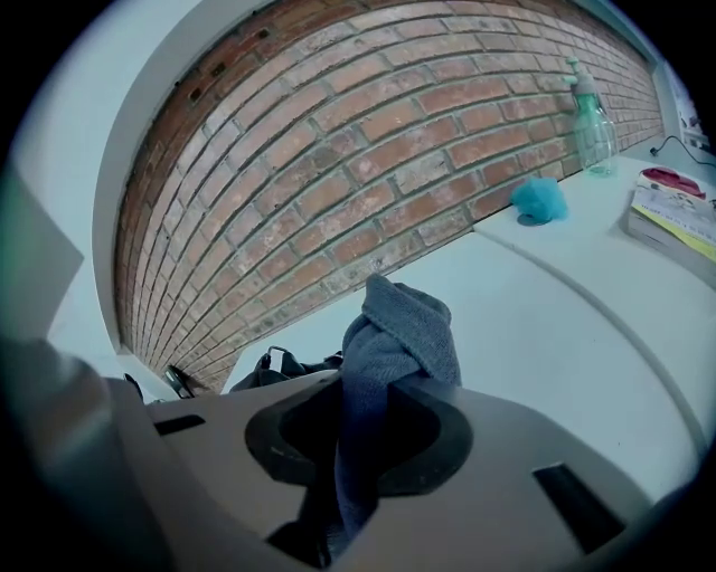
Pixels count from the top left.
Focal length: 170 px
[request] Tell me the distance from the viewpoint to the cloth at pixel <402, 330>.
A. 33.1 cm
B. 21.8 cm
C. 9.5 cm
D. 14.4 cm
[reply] C
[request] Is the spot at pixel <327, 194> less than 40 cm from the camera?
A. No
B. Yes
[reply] B
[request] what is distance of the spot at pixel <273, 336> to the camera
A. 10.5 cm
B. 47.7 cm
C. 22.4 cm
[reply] B
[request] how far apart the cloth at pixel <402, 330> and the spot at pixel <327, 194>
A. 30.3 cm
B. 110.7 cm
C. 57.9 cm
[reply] A
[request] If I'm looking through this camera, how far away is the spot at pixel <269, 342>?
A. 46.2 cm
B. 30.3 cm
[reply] A
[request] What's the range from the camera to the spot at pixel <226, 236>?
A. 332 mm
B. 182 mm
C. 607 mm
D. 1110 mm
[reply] A
